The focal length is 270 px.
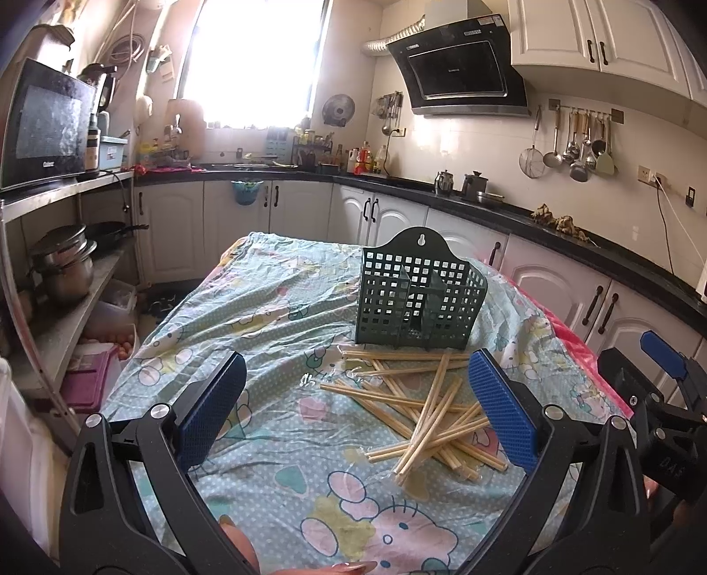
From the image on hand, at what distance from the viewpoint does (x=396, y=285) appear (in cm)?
34.8

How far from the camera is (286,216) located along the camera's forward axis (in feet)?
5.34

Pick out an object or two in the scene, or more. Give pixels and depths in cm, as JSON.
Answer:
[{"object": "dark green slotted holder", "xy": [418, 296], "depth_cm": 36.9}, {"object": "cartoon-print tablecloth", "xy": [274, 319], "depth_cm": 40.6}]

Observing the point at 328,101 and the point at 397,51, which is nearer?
the point at 397,51

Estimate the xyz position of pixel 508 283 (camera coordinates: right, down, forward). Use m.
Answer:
(0.427, 0.005, 0.664)

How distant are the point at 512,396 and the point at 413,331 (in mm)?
311

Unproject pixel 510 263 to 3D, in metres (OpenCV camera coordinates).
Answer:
(0.528, -0.062, 0.810)

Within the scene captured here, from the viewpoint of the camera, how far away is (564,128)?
2.917 ft

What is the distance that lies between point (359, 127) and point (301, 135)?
566 mm

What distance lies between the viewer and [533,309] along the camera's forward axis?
0.53 meters

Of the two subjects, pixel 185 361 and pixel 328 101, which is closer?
pixel 185 361

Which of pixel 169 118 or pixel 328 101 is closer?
pixel 169 118

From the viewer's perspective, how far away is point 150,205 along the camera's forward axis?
1.14 meters

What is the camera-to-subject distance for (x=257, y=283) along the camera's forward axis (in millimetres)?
508

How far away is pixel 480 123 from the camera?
1315mm

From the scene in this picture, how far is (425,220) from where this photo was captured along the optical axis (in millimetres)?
1117

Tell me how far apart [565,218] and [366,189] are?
1.03m

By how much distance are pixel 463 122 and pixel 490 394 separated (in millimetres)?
1815
